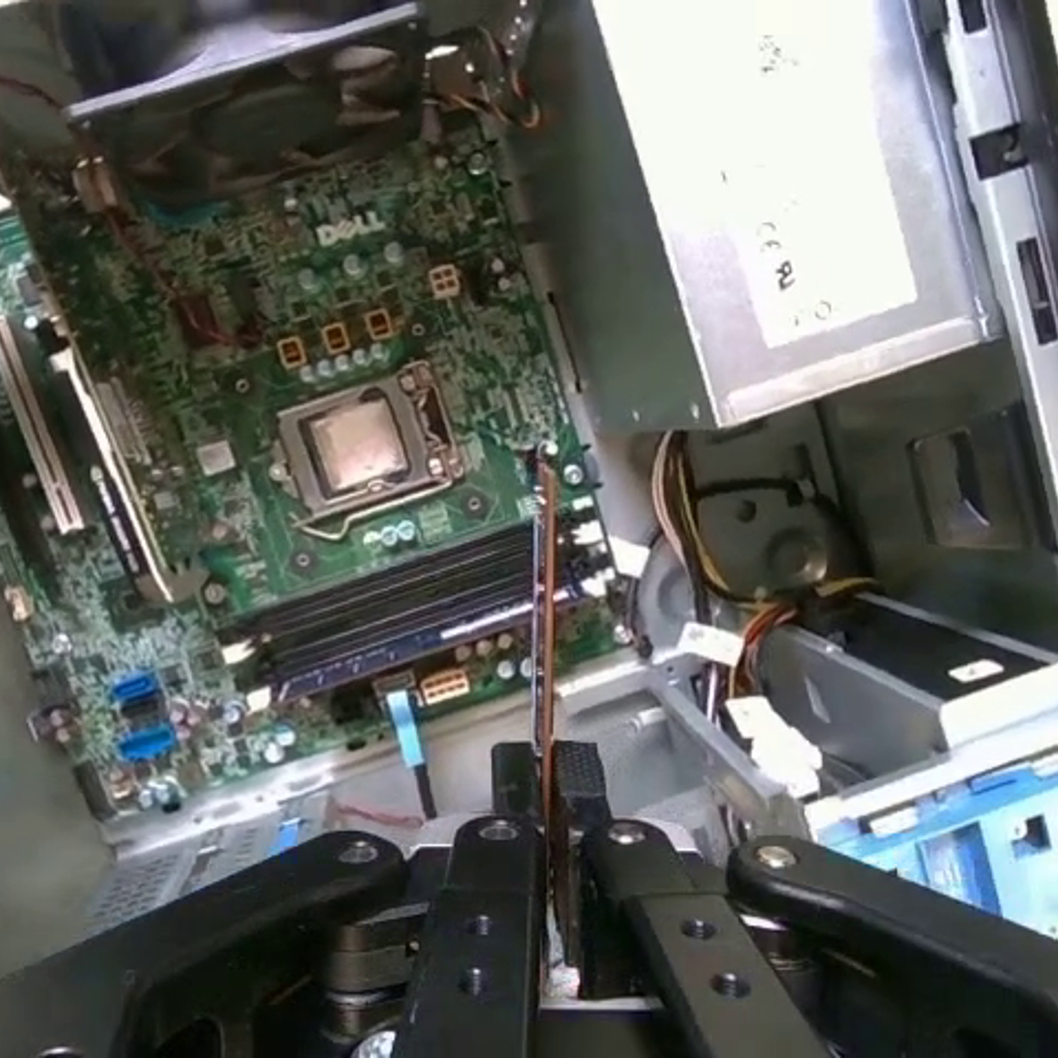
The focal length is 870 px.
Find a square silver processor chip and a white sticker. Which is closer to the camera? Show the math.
Square silver processor chip: pixel (369, 446), depth ~ 35.5 cm
White sticker: pixel (814, 219), depth ~ 22.2 cm
Comparison: 22.2 < 35.5
Closer to the camera: white sticker
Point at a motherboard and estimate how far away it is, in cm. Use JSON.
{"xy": [241, 428], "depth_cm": 35.6}
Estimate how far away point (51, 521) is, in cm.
34.3
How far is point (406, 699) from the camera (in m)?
0.354
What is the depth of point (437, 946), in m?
0.087
